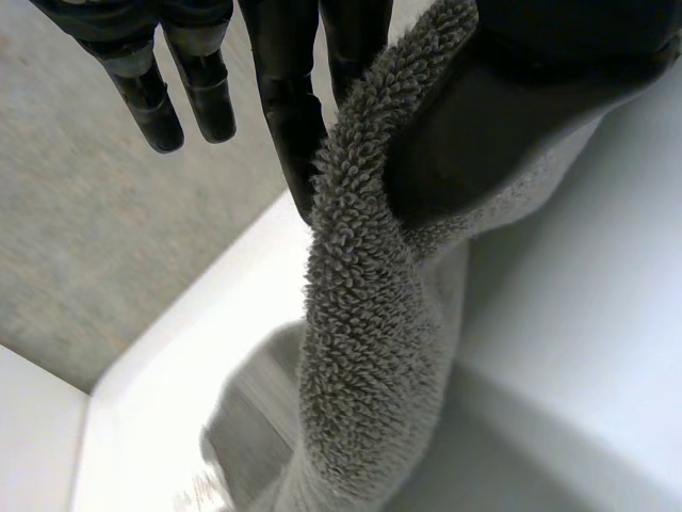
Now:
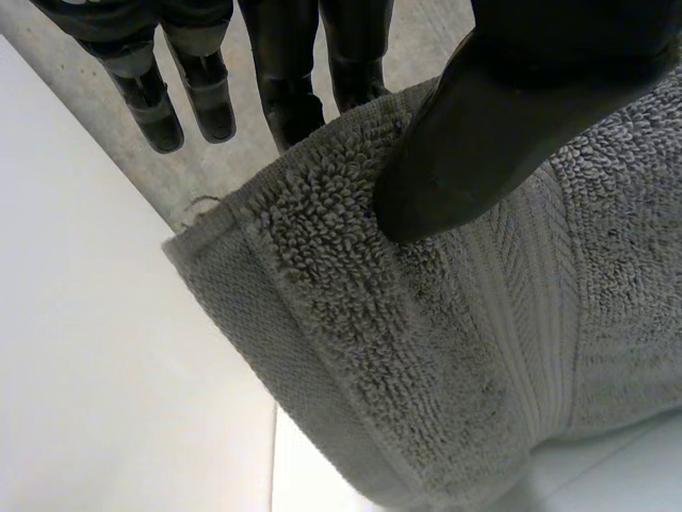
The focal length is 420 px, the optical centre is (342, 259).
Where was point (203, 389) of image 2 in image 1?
out of view
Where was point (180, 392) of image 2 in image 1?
out of view
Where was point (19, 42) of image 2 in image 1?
out of view
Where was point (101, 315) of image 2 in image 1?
out of view
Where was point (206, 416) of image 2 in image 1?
out of view
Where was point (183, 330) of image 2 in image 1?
out of view
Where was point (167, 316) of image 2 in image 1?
out of view
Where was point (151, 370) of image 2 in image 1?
out of view
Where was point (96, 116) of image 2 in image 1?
out of view
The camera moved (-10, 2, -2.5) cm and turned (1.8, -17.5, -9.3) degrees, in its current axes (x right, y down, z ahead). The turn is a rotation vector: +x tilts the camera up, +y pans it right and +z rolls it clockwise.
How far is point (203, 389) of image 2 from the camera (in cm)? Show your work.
In image 1: out of view, so can't triangulate
Estimated depth ~ 47.0 cm
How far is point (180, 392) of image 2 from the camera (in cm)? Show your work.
In image 1: out of view, so can't triangulate
Estimated depth ~ 43.2 cm
